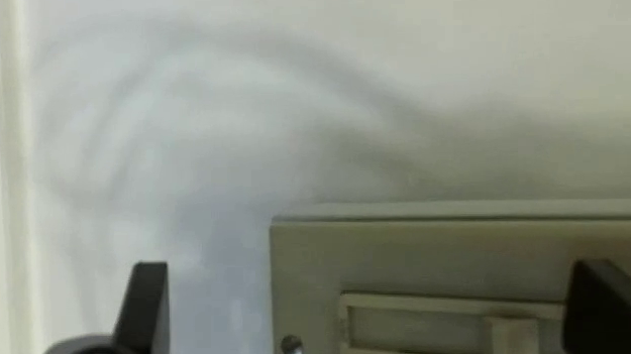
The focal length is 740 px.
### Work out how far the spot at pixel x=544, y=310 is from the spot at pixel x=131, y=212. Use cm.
~15.6 cm.

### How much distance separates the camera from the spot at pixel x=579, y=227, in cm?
~17.3 cm.

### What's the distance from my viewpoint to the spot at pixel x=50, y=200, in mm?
~289 mm.

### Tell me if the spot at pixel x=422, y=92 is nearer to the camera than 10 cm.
No.

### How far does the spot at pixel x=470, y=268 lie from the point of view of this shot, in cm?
~18.2 cm.

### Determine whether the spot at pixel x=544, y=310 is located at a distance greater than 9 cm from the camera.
Yes.

